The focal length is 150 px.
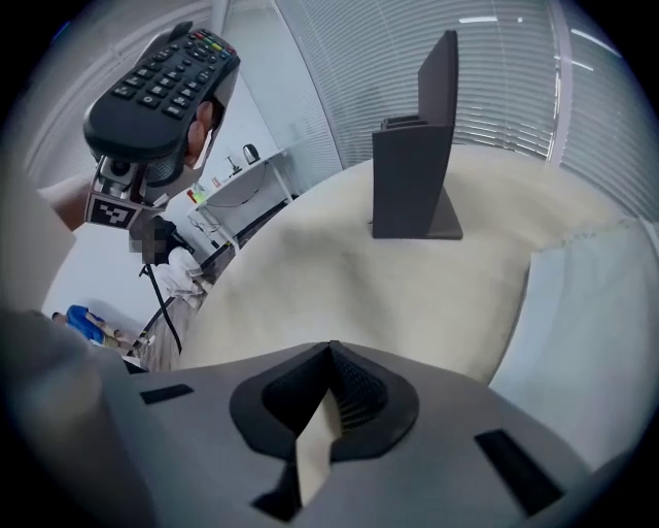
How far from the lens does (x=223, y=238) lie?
5.992 feet

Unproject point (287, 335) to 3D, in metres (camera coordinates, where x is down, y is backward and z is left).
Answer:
(0.059, -0.124, 0.036)

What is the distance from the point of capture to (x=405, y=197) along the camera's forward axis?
0.380 ft

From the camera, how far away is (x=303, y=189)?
1794 millimetres

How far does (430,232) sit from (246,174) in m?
2.07

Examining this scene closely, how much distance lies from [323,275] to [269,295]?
6.4cm

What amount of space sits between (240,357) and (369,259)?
15.5 cm

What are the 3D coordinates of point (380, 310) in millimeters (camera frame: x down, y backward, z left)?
(34, -113, -38)

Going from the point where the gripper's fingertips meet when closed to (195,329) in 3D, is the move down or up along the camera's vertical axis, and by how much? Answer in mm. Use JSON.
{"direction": "down", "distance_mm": 35}

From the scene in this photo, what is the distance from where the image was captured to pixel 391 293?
0.12 meters

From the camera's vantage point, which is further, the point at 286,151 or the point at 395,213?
the point at 286,151

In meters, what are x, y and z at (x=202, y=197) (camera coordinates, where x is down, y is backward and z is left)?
(-0.669, -1.199, 1.250)

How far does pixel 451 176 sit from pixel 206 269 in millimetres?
2577

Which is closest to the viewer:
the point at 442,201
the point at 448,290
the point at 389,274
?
the point at 448,290

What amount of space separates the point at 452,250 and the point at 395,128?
0.367 feet

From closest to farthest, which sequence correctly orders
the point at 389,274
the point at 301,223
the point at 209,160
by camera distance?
the point at 389,274 < the point at 301,223 < the point at 209,160

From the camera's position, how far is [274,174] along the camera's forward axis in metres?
1.75

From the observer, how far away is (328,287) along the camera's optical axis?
5.63 inches

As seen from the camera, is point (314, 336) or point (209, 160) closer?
point (314, 336)

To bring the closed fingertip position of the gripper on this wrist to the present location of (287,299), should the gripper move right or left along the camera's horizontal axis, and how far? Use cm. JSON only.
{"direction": "left", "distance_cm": 3.5}

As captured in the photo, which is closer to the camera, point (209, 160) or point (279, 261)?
point (279, 261)

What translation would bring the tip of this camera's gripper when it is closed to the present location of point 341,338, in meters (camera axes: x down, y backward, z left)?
(0.001, -0.003, -0.015)

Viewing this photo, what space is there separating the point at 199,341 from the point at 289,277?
0.484ft

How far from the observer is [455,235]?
0.12m

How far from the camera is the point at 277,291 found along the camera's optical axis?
6.34 inches

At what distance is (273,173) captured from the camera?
1736 millimetres

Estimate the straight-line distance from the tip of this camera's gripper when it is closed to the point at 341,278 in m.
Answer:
0.06
